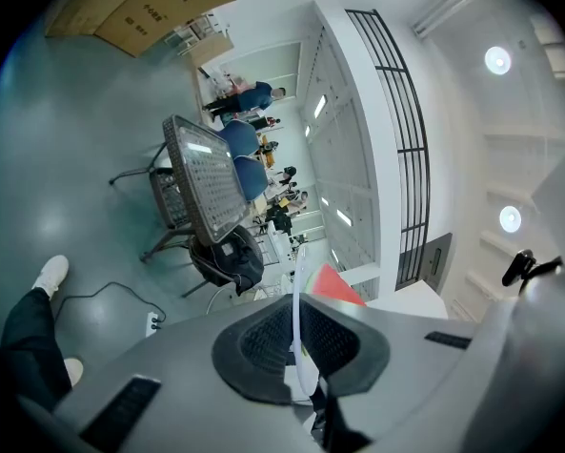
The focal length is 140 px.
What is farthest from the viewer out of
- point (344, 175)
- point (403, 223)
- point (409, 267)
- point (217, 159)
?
point (344, 175)

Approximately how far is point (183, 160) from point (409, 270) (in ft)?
13.747

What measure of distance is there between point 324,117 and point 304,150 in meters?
2.555

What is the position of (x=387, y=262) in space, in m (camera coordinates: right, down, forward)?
(1.992, 0.706, 2.317)

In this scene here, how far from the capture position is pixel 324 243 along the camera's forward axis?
731.8cm

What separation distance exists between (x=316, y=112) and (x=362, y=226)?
10.625ft

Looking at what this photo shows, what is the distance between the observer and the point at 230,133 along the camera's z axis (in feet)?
4.225

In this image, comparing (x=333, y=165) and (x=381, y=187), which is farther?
(x=333, y=165)

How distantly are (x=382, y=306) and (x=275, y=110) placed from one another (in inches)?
311.71

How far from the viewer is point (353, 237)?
165.25 inches

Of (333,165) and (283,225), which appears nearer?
(283,225)

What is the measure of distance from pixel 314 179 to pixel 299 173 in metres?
0.813

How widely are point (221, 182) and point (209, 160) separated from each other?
147mm

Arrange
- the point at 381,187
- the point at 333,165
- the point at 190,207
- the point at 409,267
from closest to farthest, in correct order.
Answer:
1. the point at 190,207
2. the point at 381,187
3. the point at 409,267
4. the point at 333,165

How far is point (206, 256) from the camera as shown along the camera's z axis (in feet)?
2.748

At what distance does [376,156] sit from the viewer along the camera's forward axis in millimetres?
1692

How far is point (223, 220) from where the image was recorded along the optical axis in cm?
72.9

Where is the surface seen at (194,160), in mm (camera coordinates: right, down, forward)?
(-406, -299, 577)

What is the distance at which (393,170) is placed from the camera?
172.8 cm

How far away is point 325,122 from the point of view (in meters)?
3.647

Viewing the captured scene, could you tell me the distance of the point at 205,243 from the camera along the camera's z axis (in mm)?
587

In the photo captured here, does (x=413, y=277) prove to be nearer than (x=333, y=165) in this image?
Yes

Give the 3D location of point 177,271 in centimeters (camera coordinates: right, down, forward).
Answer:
(-83.8, 35.7, 99.6)
